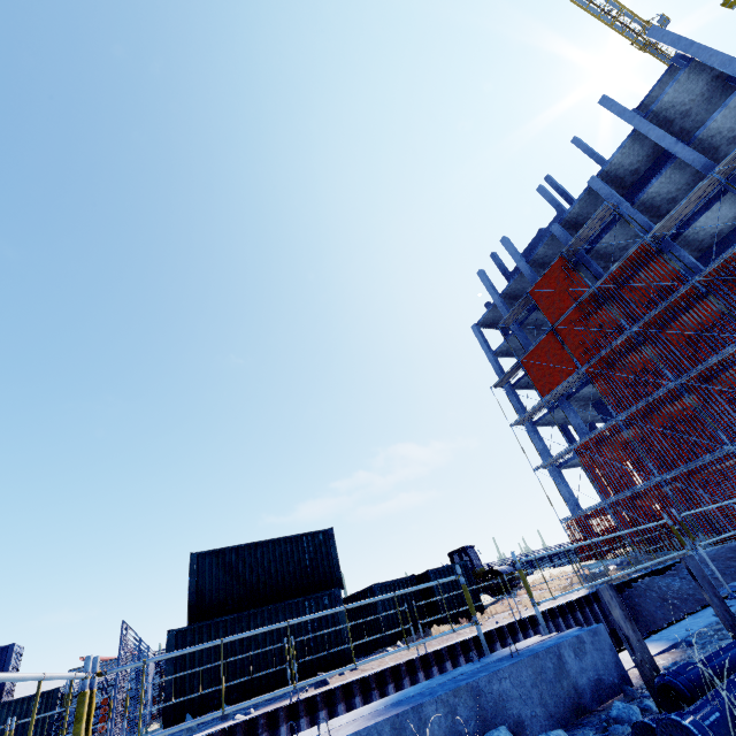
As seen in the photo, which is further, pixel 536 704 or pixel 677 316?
pixel 677 316

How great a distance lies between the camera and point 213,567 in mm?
14922

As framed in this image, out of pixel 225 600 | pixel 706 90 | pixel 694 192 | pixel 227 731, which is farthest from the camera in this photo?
pixel 706 90

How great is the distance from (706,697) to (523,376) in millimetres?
33817

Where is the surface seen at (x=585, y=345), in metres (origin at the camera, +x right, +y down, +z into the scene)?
(15.21, -1.57, 25.69)

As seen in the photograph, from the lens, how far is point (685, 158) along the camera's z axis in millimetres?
22281

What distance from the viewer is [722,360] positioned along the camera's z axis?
62.4 ft

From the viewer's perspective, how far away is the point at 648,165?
27.7m

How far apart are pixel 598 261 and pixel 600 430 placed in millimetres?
13612

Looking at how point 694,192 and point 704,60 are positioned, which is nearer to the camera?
point 694,192

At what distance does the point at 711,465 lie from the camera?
1934cm

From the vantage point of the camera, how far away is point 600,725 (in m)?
2.93

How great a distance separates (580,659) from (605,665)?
30 centimetres

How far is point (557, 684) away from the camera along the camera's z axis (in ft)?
10.8

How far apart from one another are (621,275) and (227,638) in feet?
92.2

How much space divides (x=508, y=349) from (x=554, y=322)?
28.4 ft

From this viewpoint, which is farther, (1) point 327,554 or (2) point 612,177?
(2) point 612,177

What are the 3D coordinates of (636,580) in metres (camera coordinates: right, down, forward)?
(11.38, 8.99, 15.59)

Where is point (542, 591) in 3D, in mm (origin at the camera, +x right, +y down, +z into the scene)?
(8670, 11131, 18312)

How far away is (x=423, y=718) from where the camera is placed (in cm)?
279

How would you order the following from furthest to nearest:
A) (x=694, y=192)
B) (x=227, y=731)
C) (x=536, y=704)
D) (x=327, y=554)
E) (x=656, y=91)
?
(x=656, y=91) > (x=694, y=192) > (x=327, y=554) > (x=227, y=731) > (x=536, y=704)

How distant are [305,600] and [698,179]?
3445 cm

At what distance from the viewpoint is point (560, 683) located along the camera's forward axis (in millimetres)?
3295
